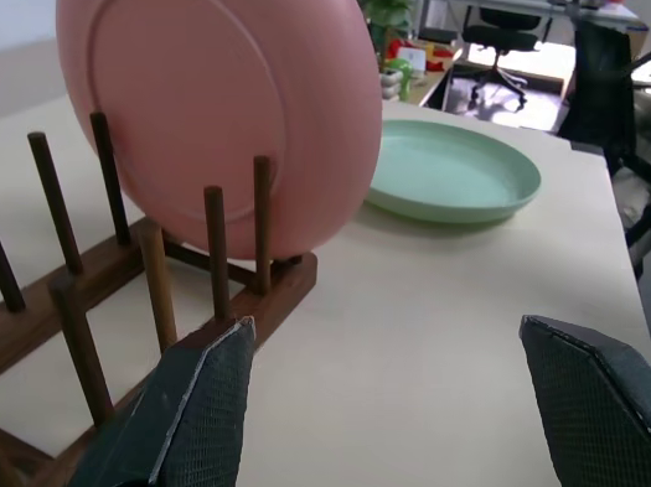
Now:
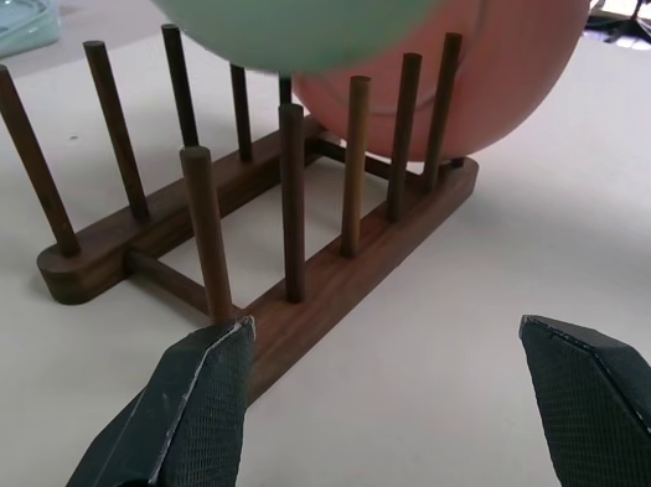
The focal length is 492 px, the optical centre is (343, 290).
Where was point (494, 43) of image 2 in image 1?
[300, 163]
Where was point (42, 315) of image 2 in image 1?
out of view
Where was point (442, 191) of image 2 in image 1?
[277, 292]
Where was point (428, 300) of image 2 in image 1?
[260, 412]
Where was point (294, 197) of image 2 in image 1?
[86, 350]
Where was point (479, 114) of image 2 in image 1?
[299, 222]
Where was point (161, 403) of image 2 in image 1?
on the gripper
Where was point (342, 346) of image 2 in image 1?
hidden
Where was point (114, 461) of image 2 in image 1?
on the gripper
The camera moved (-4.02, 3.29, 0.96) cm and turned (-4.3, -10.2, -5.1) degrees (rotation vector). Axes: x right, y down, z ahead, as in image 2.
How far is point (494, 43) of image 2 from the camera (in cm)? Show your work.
Match in image 1: (300, 163)
Lens distortion: small
Without the rotation = (300, 163) rotated by (4.3, 10.2, 5.1) degrees = (401, 123)
Parallax in x = 401 − 494 = -93 px
Pixels from centre = 401 − 343 = 58 px
Depth = (focal length × move right − pixels from centre × move ahead) ÷ parallax = (492 × (-4.02) − 58 × 0.96) ÷ (-93) = (-1977.84 − 55.68) ÷ (-93) = -2033.52 ÷ (-93) = 21.9 cm
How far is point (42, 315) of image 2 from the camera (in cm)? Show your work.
Match in image 1: out of view, so can't triangulate
Estimated depth ≈ 20.2 cm
